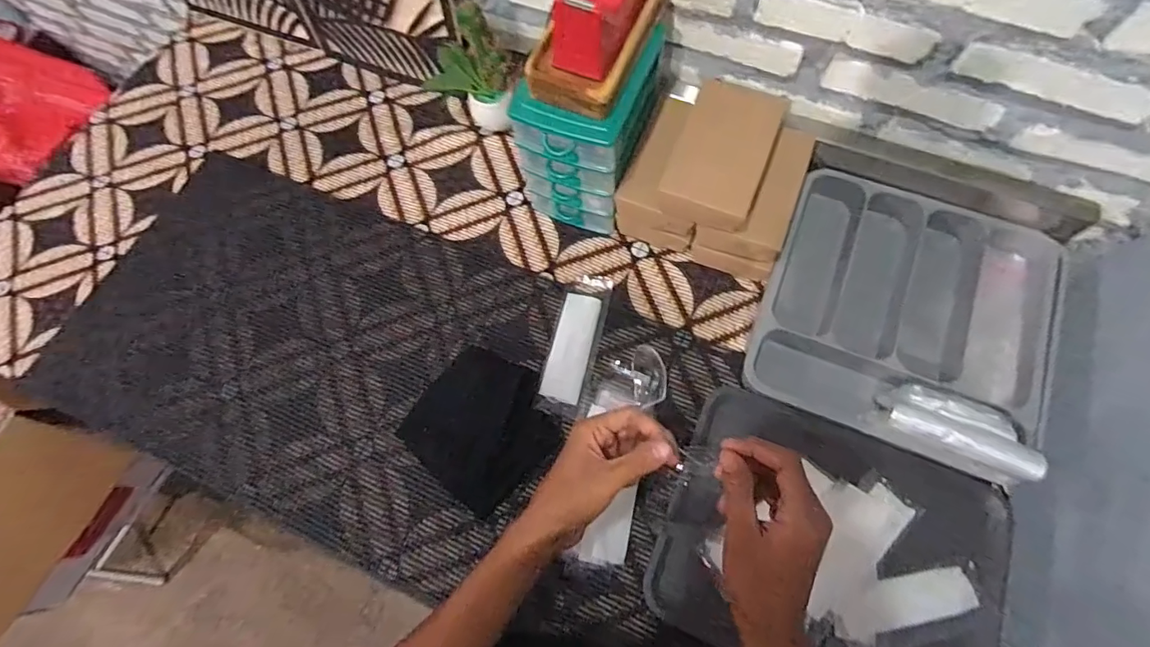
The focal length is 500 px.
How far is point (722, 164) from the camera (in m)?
0.596
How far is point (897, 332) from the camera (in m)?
0.618
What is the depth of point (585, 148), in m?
0.609
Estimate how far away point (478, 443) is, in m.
0.640
